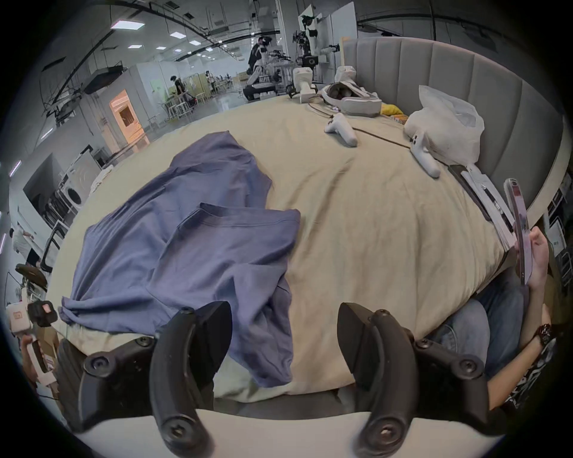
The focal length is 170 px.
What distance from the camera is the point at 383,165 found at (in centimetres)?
28.4

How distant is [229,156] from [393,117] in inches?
22.28

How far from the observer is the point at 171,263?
195 millimetres

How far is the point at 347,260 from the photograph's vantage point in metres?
0.185

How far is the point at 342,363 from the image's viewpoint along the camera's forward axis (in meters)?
0.120

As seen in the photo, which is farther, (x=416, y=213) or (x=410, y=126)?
(x=410, y=126)

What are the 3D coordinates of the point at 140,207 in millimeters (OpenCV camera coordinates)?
(-339, -50, 294)

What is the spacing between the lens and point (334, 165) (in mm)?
295

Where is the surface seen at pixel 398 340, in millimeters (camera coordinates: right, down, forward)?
(49, 48, 52)

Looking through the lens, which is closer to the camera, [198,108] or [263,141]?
[263,141]

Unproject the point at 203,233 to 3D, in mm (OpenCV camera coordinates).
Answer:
(-117, 6, 221)

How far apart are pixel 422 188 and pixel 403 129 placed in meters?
0.301

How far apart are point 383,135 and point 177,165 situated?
1.774 ft

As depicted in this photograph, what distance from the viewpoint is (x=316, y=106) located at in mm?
559

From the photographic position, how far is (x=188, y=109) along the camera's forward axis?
3.924 m

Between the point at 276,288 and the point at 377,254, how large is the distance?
0.124 metres

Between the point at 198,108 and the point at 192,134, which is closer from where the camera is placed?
the point at 192,134

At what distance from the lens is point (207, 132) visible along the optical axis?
1.772 ft

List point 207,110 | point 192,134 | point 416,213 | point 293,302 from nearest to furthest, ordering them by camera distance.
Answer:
point 293,302
point 416,213
point 192,134
point 207,110

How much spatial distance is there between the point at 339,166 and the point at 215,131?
50.1 cm

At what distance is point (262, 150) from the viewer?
365mm

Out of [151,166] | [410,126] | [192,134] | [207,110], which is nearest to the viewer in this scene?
[410,126]

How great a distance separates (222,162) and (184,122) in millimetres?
4652
